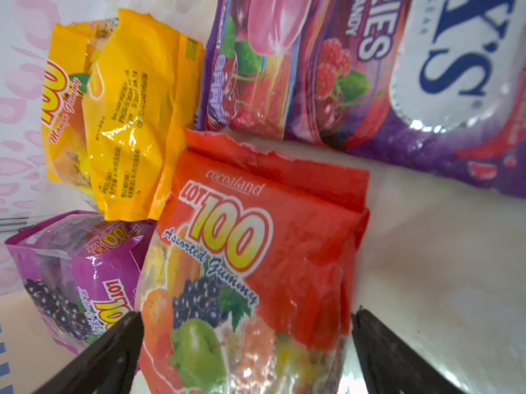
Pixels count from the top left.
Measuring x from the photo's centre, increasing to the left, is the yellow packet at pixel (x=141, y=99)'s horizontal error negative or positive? positive
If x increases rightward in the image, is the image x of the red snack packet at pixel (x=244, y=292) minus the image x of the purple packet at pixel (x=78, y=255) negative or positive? positive
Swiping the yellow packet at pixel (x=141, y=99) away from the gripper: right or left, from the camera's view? left
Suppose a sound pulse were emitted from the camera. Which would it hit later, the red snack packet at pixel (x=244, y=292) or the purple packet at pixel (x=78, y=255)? the purple packet
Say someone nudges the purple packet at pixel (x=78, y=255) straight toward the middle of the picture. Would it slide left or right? right
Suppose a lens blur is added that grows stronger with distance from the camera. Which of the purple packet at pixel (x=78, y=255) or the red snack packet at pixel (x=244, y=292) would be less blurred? the red snack packet
